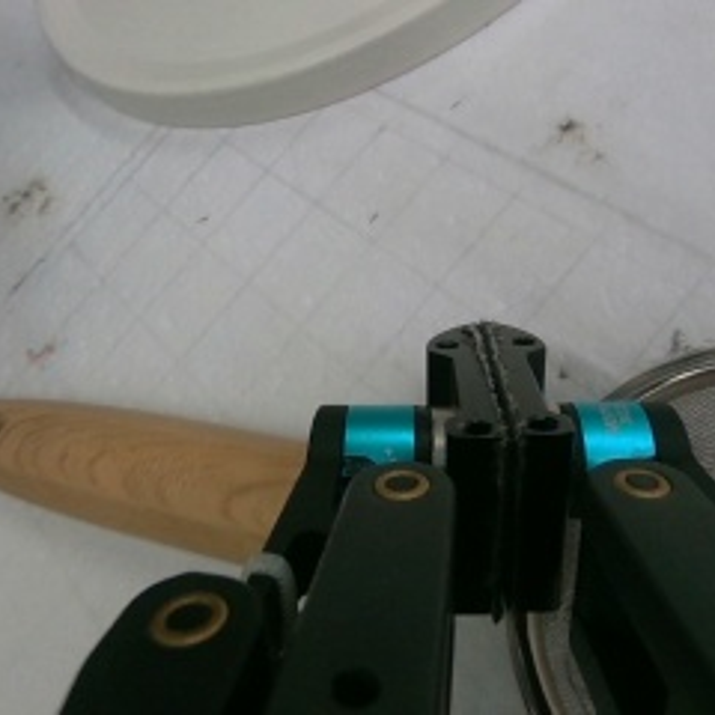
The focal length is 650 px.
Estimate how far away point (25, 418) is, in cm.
14.6
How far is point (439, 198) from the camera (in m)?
0.136
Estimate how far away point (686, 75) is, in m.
0.125
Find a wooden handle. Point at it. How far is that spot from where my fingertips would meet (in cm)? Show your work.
Where the fingertips would meet: at (465, 394), depth: about 11.2 cm
Wooden handle: at (183, 484), depth: about 11.5 cm
Ahead = object depth - fingertip depth = 11.5 - 11.2 = 0.3 cm
Right of the fingertips: about -5.0 cm
Down from the fingertips: about 1.6 cm
Distance = sqrt(ahead^2 + right^2 + down^2) = sqrt(0.3^2 + (-5.0)^2 + 1.6^2) = 5.3 cm
